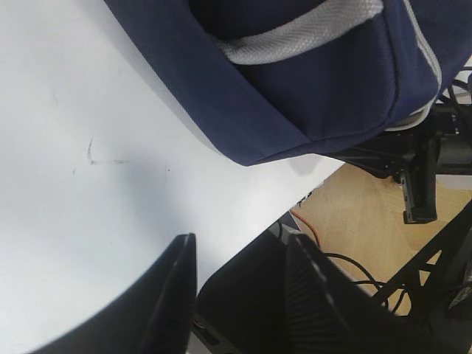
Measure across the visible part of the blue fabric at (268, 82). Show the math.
True span ≈ 19.0 cm
Edge pixels: (164, 82), (436, 82)
Apparent span = 436 - 164 = 272 px
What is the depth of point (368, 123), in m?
0.187
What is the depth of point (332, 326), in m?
0.073
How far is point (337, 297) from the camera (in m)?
0.080
